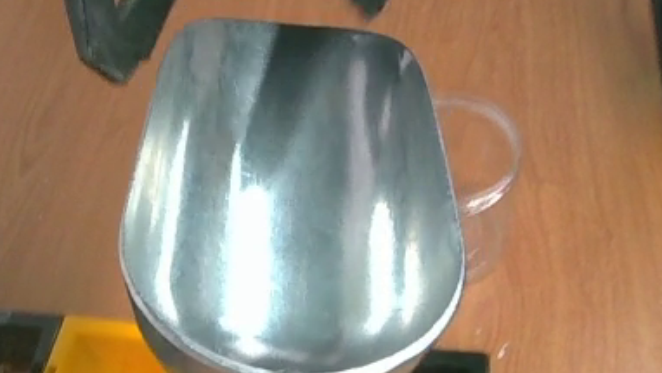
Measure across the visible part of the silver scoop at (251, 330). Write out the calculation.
Actual size ≈ 4.3 cm
Endpoints: (137, 320), (430, 346)
Size in the image = √((430 − 137)² + (346 − 320)²) = 294 px
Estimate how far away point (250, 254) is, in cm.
11.4
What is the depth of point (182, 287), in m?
0.106
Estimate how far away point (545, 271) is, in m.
0.448
